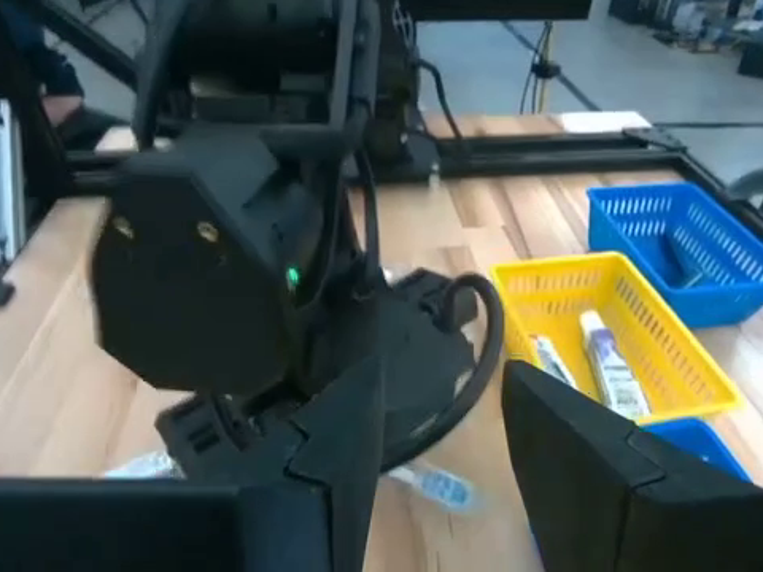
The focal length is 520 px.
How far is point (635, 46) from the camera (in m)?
3.952
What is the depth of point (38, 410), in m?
0.351
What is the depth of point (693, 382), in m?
0.331
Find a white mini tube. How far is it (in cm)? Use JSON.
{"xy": [623, 398], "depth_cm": 35.4}
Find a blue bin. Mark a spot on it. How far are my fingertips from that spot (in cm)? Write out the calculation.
Where the fingertips would meet: pixel (455, 377), depth ≈ 10.9 cm
Blue bin: pixel (712, 269), depth ≈ 46.5 cm
Ahead = object depth − fingertip depth = 46.5 − 10.9 = 35.6 cm
Right of the fingertips ≈ 26.9 cm
Down from the fingertips ≈ -3.7 cm
Total distance = √(ahead² + right² + down²) = √(35.6² + 26.9² + (-3.7)²) = 44.8 cm
